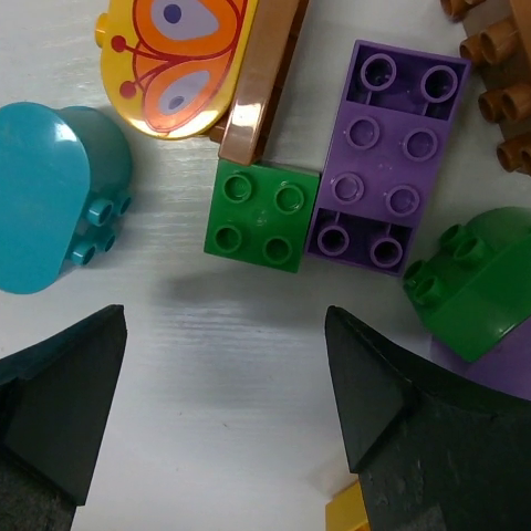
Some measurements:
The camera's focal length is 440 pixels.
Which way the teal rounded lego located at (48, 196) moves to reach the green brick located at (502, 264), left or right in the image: right.
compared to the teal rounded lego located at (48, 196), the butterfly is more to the right in this shot.
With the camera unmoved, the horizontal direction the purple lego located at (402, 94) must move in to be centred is left.
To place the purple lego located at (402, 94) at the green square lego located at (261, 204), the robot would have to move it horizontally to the left in the image.
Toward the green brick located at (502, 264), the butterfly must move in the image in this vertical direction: down.
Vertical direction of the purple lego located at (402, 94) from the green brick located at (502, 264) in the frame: up
